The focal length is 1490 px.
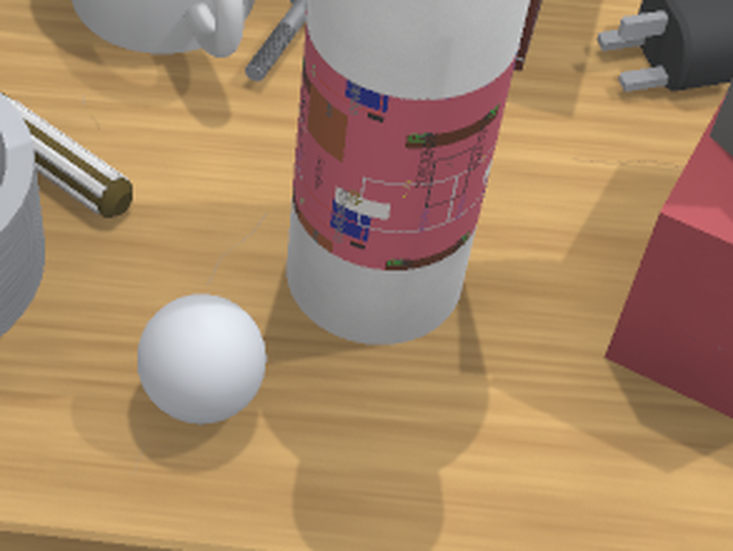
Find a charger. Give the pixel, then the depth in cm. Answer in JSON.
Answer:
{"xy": [681, 36], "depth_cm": 55.2}

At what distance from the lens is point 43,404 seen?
18.31 inches

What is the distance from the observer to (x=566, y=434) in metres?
0.478

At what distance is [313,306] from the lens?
0.489m

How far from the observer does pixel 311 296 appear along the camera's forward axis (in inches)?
19.13

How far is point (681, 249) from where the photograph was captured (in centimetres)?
44.5
